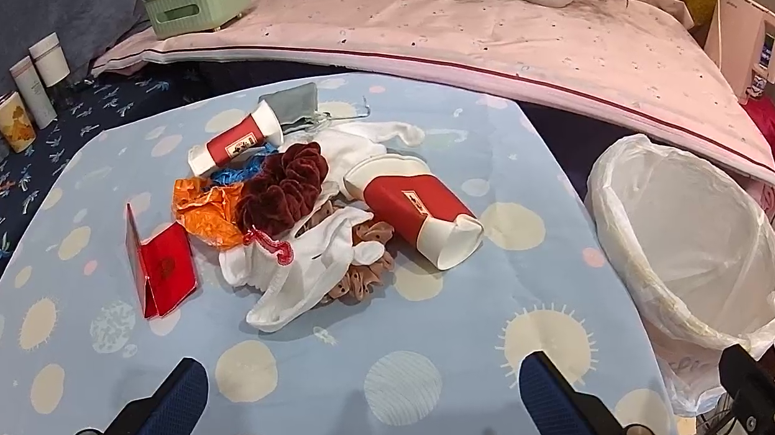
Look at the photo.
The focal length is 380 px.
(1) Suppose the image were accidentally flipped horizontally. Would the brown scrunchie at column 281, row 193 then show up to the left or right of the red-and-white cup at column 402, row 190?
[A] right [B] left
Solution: [A] right
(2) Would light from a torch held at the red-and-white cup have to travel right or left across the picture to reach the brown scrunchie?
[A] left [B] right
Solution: [A] left
